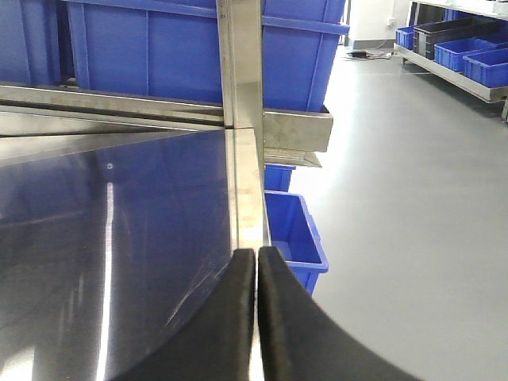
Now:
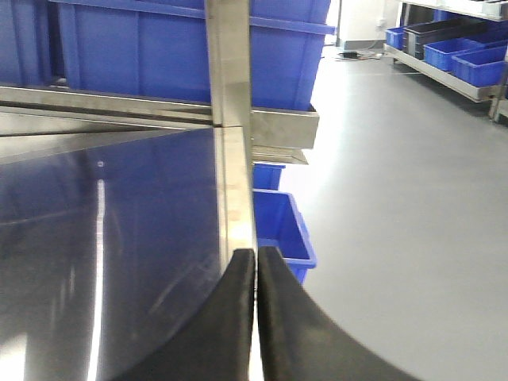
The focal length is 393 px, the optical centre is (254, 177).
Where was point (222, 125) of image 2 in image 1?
[234, 127]
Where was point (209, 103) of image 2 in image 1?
[220, 104]
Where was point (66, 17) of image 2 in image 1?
[75, 17]
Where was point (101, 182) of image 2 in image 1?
[110, 185]
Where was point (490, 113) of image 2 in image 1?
[503, 114]
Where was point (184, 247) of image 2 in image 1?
[196, 253]
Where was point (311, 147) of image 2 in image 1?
[325, 149]
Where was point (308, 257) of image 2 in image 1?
[320, 261]
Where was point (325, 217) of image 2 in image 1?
[334, 218]
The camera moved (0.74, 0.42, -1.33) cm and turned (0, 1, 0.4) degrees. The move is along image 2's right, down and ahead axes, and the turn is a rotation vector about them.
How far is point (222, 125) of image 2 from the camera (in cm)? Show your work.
In image 1: (234, 127)
Lens distortion: small
With the camera's turn undone = (234, 127) rotated by (0, -1, -0.4) degrees = (227, 127)
Shift in x = 227 − 222 = 5 px, too small to triangulate
Estimated depth ≈ 66.1 cm
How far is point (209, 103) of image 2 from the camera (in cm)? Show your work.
In image 1: (220, 104)
Lens distortion: small
With the camera's turn undone = (220, 104) rotated by (0, -1, -0.4) degrees = (213, 104)
Shift in x = 213 − 209 = 4 px, too small to triangulate
Estimated depth ≈ 69.9 cm
